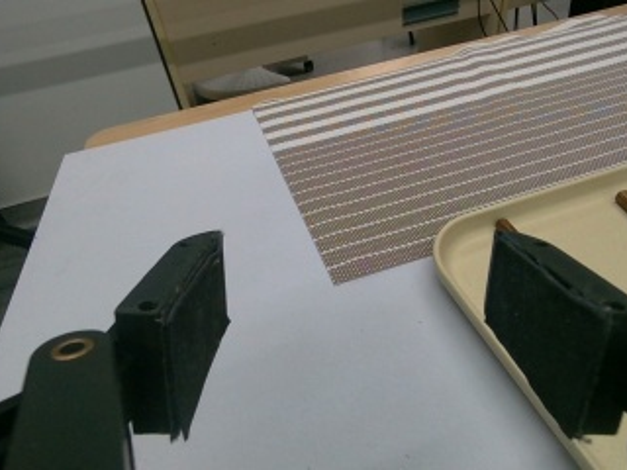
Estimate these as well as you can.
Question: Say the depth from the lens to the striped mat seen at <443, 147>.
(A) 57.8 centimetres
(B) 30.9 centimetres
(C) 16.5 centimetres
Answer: (B) 30.9 centimetres

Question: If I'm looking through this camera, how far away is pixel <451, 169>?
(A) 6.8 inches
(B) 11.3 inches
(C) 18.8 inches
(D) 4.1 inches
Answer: (B) 11.3 inches

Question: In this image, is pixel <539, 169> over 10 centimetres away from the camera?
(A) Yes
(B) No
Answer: (A) Yes

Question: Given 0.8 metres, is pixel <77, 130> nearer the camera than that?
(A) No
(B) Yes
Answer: (A) No

